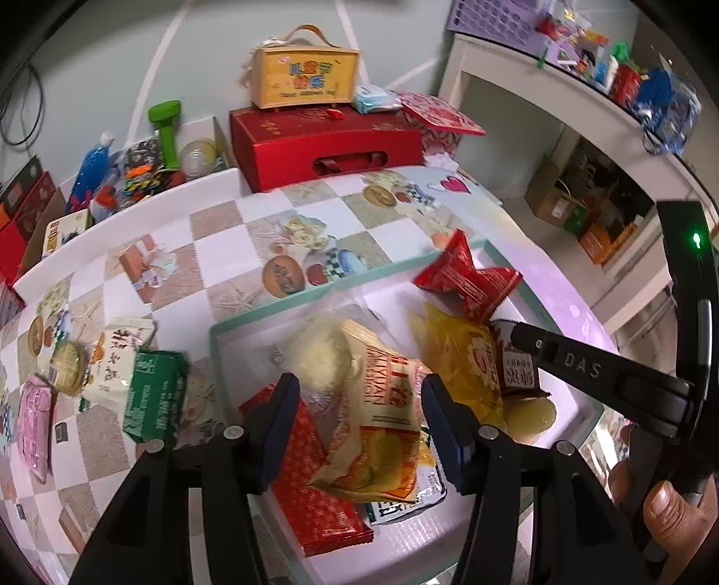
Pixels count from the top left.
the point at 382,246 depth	293 millimeters
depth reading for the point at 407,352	224 millimeters
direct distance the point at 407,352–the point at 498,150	1254 millimeters
